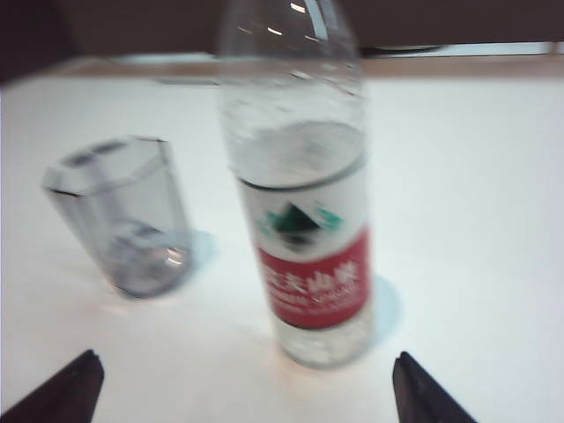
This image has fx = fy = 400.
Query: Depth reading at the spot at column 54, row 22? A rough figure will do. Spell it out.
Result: Ninety-six centimetres.
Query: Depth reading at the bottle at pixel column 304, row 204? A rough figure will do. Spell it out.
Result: Seventeen centimetres.
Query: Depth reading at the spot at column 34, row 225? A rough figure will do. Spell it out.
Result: Forty-two centimetres.
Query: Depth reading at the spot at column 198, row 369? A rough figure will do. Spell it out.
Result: Twenty-five centimetres.
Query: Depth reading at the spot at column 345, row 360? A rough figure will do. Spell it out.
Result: Twenty-three centimetres.
